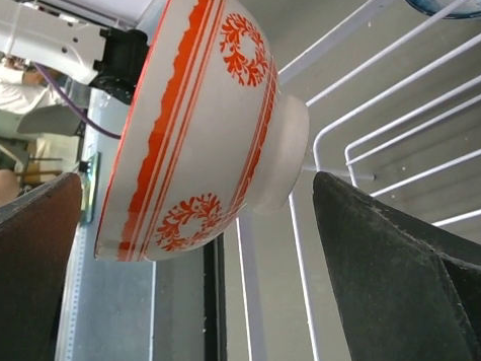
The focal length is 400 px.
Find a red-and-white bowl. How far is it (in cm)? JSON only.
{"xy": [214, 141], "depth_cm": 10.9}
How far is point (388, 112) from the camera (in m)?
0.30
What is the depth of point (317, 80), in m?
0.38
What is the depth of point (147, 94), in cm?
10.3
